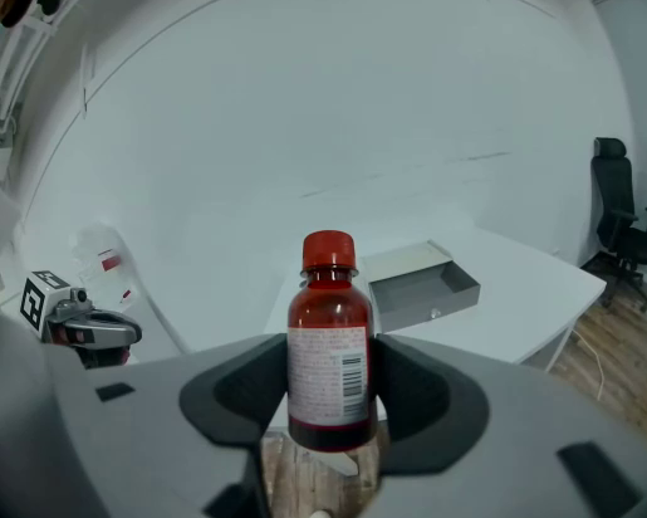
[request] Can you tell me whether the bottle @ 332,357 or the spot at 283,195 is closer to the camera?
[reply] The bottle @ 332,357
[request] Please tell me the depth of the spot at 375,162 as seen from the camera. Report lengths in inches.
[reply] 23.4 inches
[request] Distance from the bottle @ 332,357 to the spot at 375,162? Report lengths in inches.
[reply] 25.9 inches
